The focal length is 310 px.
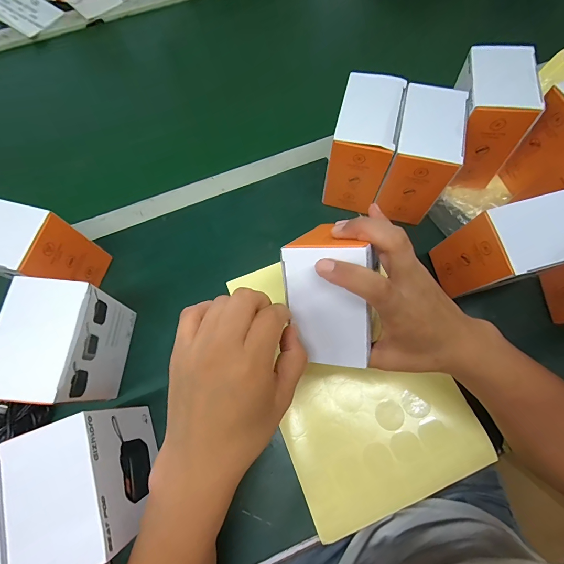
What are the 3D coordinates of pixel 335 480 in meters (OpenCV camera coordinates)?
(0.053, 0.198, 0.310)

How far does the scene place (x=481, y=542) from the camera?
0.363 metres

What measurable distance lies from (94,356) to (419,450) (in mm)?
326

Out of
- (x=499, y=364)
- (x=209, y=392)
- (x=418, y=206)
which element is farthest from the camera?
(x=418, y=206)

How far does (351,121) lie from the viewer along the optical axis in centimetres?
32.1

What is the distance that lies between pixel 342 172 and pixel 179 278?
232 millimetres

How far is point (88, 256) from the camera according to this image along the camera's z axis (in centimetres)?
35.6

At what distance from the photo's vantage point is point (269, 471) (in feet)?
1.036

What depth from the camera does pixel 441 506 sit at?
40.5 centimetres

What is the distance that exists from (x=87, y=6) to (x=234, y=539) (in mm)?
818

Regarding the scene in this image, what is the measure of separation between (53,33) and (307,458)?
77.7cm

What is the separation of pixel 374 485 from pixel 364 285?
220 mm

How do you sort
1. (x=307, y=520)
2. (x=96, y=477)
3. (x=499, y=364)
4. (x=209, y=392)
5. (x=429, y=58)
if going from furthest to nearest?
(x=429, y=58)
(x=307, y=520)
(x=499, y=364)
(x=96, y=477)
(x=209, y=392)

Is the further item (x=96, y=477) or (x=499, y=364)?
(x=499, y=364)

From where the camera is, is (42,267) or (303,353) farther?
(42,267)

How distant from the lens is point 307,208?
0.412 m

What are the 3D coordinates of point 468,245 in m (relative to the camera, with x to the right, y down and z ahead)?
(0.183, -0.036, 0.306)

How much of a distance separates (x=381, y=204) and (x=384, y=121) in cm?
9.3

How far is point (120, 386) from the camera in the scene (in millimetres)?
345

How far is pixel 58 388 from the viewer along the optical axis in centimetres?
24.2

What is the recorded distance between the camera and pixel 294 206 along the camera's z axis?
41.3cm

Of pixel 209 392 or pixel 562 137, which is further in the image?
pixel 562 137

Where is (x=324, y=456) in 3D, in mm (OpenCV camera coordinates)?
(43, 179, 320)
